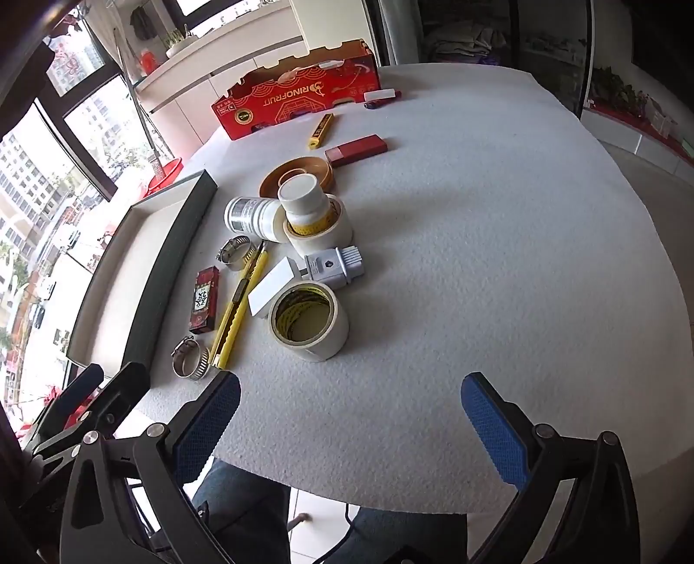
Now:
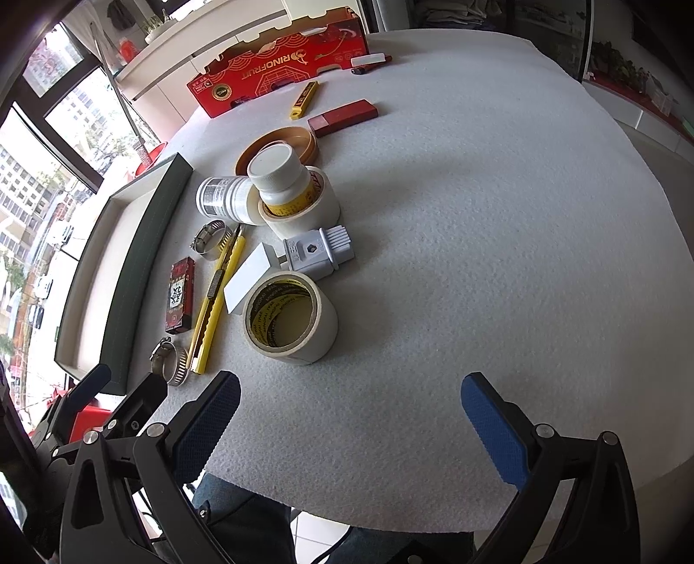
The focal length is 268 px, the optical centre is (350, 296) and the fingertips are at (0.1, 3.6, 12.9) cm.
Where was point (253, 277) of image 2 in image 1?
[278, 285]
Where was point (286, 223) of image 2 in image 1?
[308, 241]
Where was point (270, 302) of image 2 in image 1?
[291, 306]
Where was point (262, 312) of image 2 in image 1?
[284, 315]
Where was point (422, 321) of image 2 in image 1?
[420, 326]
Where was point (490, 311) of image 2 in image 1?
[478, 319]
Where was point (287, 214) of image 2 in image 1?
[309, 234]
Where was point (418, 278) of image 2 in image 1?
[418, 292]
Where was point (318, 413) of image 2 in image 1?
[329, 403]
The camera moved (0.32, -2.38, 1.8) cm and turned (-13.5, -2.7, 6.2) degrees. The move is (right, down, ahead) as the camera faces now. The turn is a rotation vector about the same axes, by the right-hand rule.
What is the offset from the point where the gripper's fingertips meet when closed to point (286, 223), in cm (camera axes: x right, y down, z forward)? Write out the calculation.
Match in image 1: (308, 241)
Lens distortion: too large to triangulate
Estimated depth ≈ 16.4 cm
Right of the camera ≈ -4.1 cm
Down from the camera ≈ -4.7 cm
From the fingertips = (right, down, depth) − fingertips = (-4.1, -4.7, 16.4) − (0.1, 3.6, 12.9) = (-4.2, -8.3, 3.5) cm
Is that point where the fingertips would close? no
